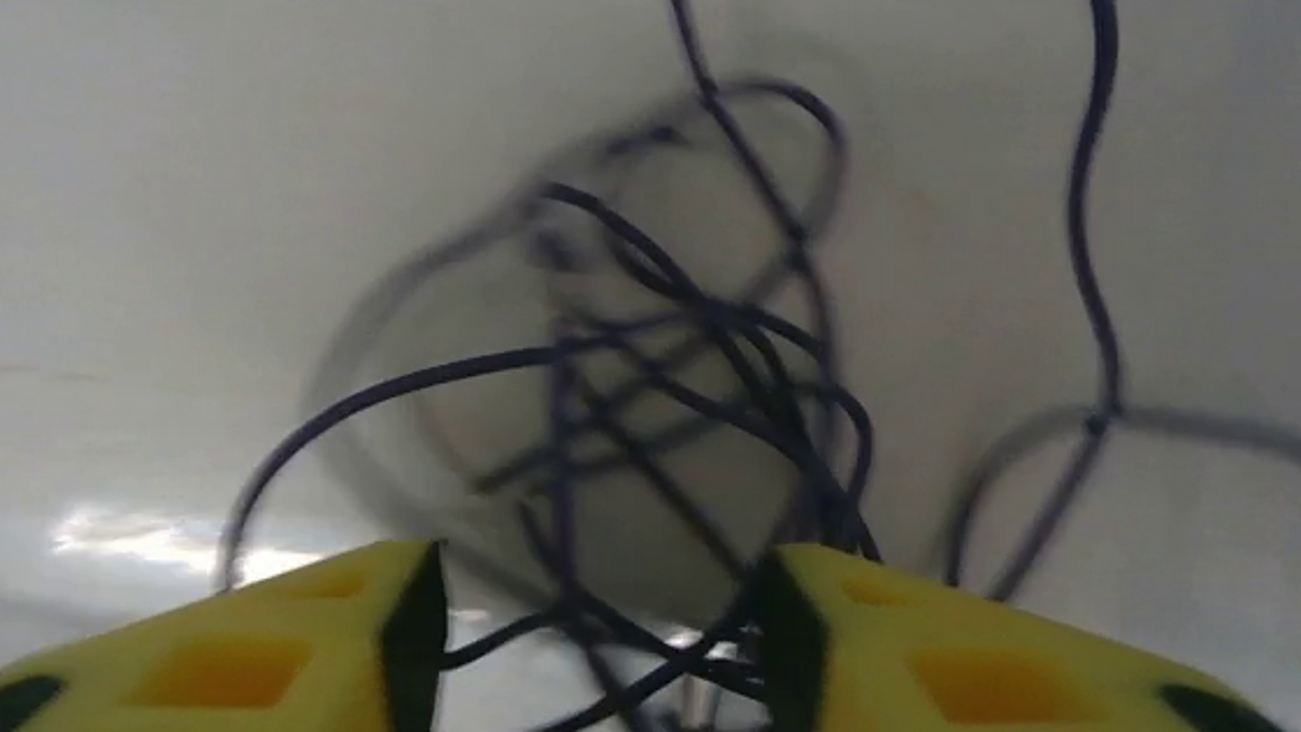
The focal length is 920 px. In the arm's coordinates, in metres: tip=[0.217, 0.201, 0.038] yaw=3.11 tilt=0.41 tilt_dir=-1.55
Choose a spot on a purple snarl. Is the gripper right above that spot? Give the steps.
Purple snarl: at (644, 379)
Spot straight below the gripper: (608, 514)
Error right in the picture: about 0.004 m
Error up in the picture: about 0.017 m
Picture right, in the arm's axes = (cos(yaw), sin(yaw)) = (cos(3.11), sin(3.11)) = (-1.000, 0.032)
Picture up, in the arm's axes = (-sin(yaw), cos(yaw)) = (-0.032, -1.000)
Move = error right * picture right + error up * picture up = 0.004 * (-1.000, 0.032) + 0.017 * (-0.032, -1.000) = (-0.005, -0.017) m
Goal = tip + move = (0.217, 0.201) + (-0.005, -0.017) = (0.212, 0.184) m
Distance to move = sqrt((-0.005)^2 + (-0.017)^2) = 0.018 m
Lined up (within 0.02 m)? 0.018 < 0.02, so yes
